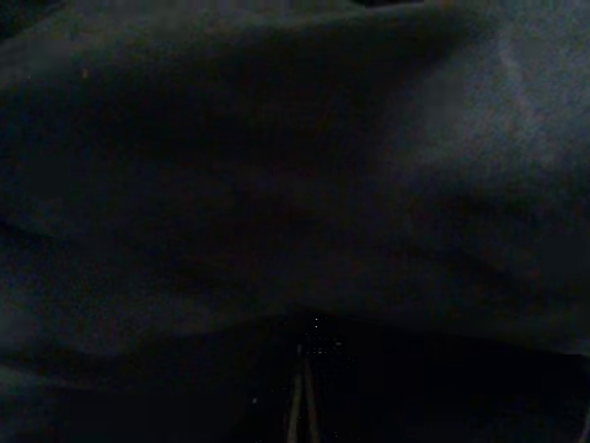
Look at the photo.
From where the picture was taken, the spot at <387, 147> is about 10 cm away.
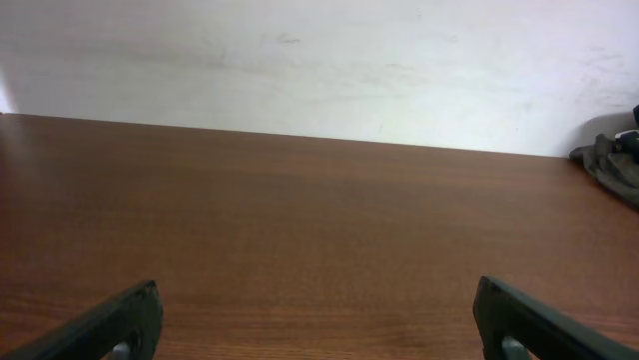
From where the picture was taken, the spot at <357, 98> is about 60 cm away.
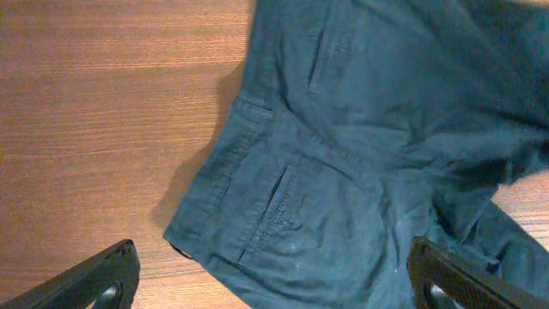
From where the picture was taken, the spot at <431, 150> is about 37 cm away.
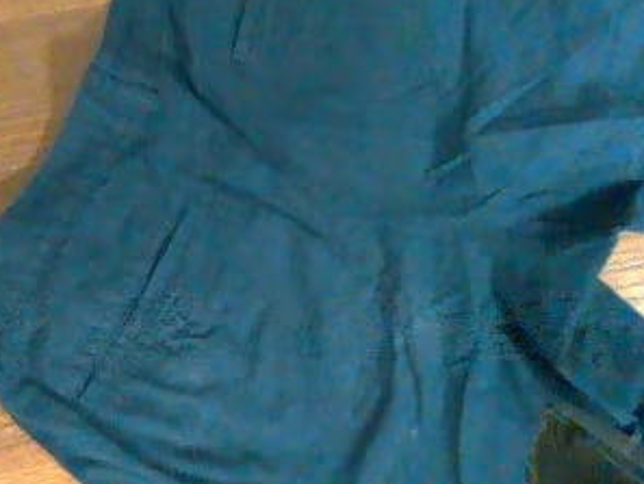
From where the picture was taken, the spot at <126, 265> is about 42 cm away.
